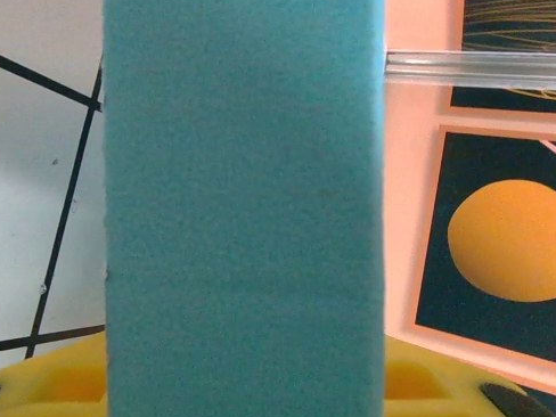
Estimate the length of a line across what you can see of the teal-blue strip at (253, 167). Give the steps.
True size ≈ 3.2 cm
Opposite edges: (106, 167), (381, 167)
Size in the image = 381 - 106 = 275 px
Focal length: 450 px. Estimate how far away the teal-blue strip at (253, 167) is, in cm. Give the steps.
Distance from the camera = focal length × true size / size in the image = 450 × 3.2 / 275 = 5.2 cm
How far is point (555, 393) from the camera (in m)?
0.608
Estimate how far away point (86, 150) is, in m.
0.192
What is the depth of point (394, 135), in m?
0.753
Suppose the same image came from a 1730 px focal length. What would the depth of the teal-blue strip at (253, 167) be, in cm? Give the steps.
Distance from the camera = focal length × true size / size in the image = 1730 × 3.2 / 275 = 20.1 cm
